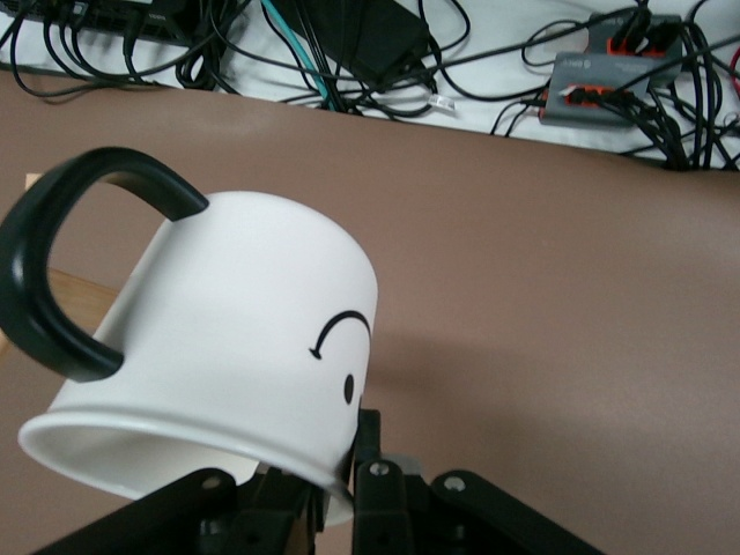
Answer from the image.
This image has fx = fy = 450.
**Please estimate how far the small grey box near x=590, y=81 lies from the cup near x=232, y=313. Reply in plain English.**
That's roughly 45.3 cm.

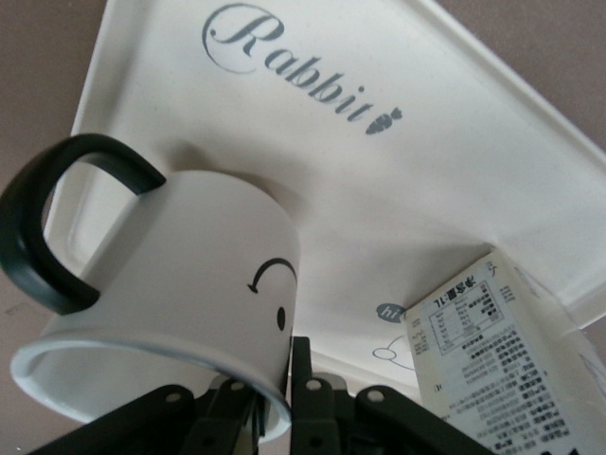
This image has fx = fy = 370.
**Please estimate how far the tray near x=379, y=171 lies from the milk near x=502, y=360. Reply in plain English.**
That's roughly 10.5 cm.

